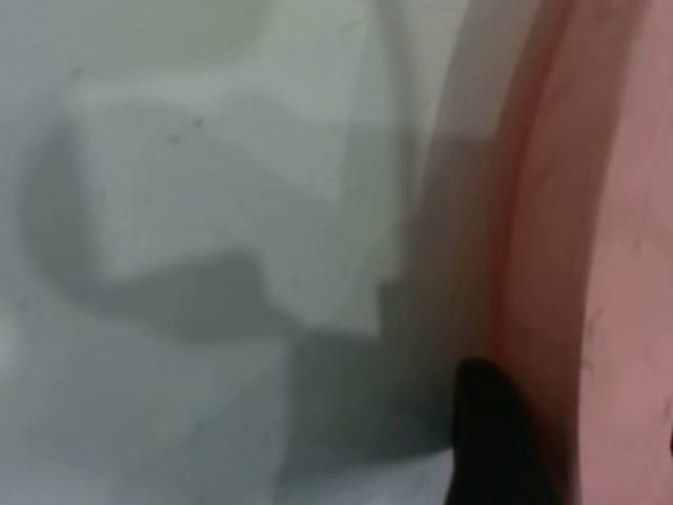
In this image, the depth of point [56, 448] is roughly 8.6 cm.
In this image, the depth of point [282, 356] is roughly 10.2 cm.
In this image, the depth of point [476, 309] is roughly 12.5 cm.
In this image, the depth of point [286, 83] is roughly 9.3 cm.
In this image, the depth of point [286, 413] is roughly 10.5 cm.
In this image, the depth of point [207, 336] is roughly 9.4 cm.
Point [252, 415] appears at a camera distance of 10.2 cm.
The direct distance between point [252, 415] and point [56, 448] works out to 2.9 cm.
